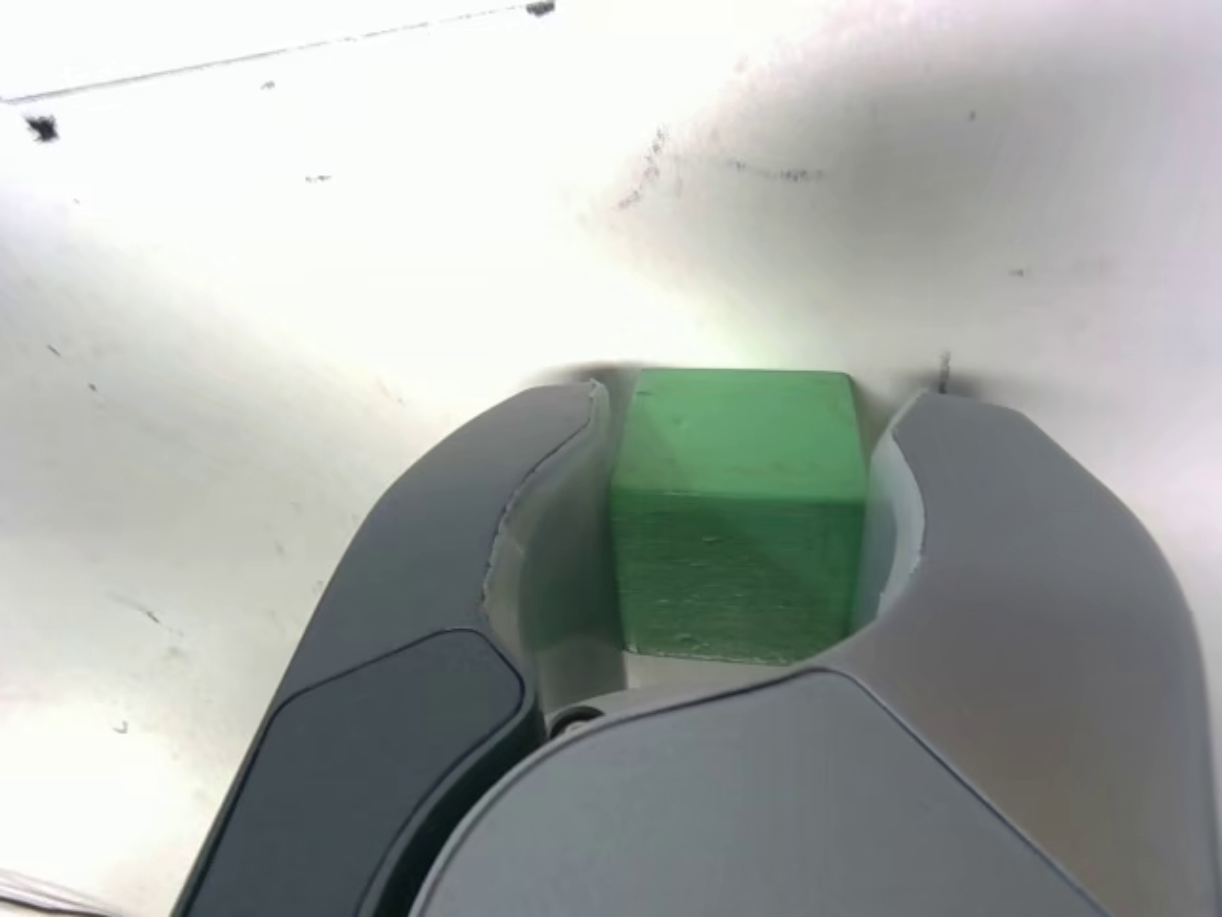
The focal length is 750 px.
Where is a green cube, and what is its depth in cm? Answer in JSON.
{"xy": [737, 516], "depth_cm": 11.3}
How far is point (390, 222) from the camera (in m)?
0.14
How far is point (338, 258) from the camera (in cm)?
14.6
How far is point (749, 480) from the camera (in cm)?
11.3
